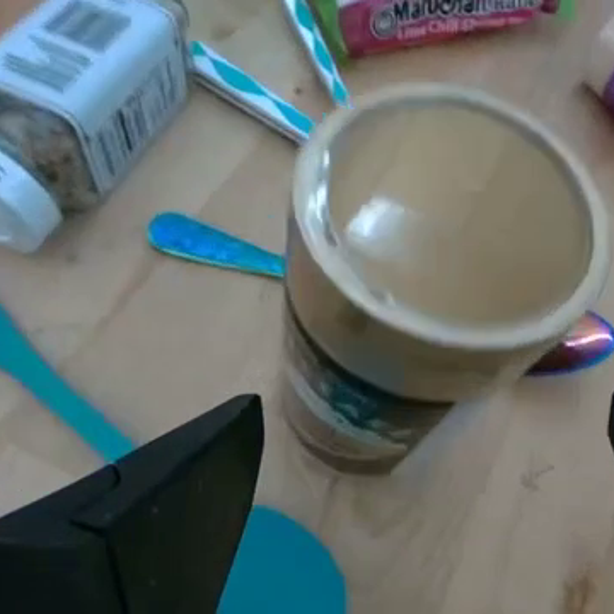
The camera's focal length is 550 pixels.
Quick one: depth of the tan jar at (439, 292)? 8.7cm.
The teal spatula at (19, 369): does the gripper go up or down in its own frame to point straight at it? Down.
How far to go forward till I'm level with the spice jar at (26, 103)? 8.4cm.
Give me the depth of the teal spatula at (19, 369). 17.2cm.
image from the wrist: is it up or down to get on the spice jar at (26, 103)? Up.
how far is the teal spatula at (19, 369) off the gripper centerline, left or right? 12.4cm to the left.
